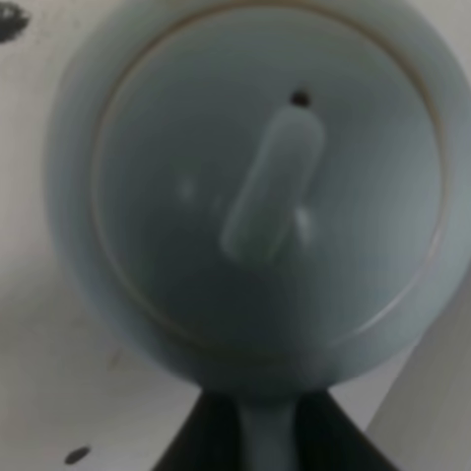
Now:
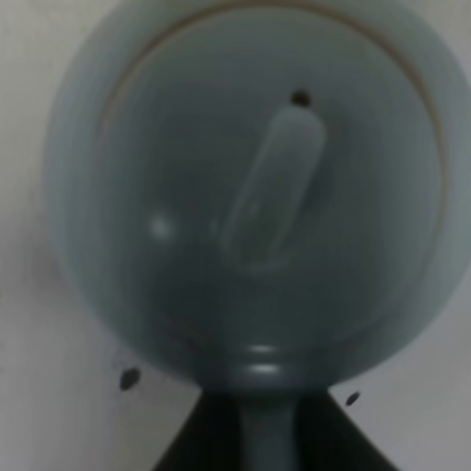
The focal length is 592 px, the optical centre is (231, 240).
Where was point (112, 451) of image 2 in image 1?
out of view
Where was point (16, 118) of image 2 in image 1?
out of view
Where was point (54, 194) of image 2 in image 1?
out of view
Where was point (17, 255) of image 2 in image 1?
out of view
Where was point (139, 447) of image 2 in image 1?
out of view
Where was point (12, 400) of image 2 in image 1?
out of view
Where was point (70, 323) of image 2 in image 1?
out of view
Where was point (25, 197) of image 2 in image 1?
out of view
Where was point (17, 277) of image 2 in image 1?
out of view
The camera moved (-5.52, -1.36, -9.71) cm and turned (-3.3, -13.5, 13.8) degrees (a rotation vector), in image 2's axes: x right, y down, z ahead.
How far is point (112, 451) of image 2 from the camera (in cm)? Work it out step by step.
Match in image 1: out of view, so can't triangulate
Depth by eye ≈ 26.9 cm
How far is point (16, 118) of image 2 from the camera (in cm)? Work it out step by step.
Match in image 1: out of view, so can't triangulate
Depth by eye ≈ 18.6 cm
